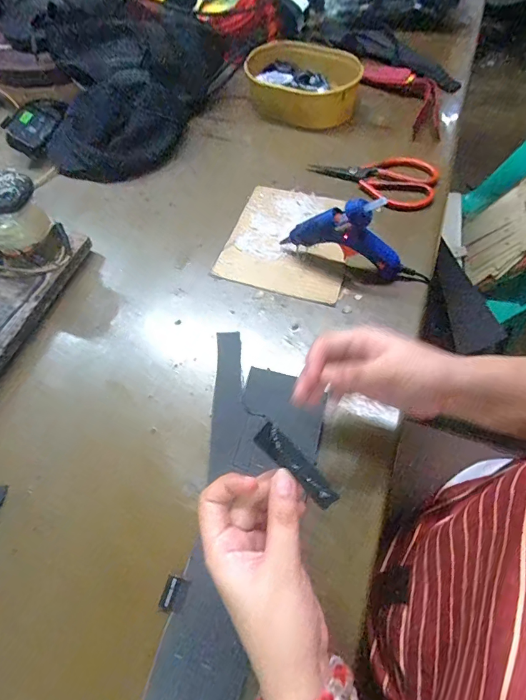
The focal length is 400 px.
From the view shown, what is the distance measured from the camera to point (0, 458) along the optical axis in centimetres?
39.5

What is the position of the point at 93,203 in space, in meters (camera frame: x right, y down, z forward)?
(-0.246, -0.213, 0.576)

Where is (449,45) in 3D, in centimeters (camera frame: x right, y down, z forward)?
(34.1, -55.8, 72.6)

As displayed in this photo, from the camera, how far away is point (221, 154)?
61.2cm

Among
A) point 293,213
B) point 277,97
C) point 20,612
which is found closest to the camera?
point 20,612

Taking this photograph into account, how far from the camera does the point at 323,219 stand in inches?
17.39

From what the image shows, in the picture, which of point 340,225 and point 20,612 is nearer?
point 20,612

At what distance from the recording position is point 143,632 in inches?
12.52

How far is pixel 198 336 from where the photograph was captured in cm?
45.4

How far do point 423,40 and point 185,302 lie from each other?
68.0 cm

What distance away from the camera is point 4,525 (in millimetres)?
368

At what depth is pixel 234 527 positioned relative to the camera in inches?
10.11

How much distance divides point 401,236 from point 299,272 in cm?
16.3

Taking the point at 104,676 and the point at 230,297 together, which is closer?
the point at 104,676

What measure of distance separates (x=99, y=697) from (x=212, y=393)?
0.848 feet

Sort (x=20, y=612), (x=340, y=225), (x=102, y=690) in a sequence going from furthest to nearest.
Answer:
(x=340, y=225) → (x=20, y=612) → (x=102, y=690)

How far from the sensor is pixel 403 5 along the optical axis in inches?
28.26

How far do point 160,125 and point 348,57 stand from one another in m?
0.311

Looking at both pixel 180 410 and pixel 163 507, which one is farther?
pixel 180 410

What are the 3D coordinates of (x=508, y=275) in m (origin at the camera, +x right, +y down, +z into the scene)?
(0.476, -0.145, 0.771)

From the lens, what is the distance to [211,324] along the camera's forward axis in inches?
18.09

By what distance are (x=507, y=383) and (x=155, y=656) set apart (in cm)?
35.1

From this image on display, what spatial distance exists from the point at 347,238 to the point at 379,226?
0.409 feet
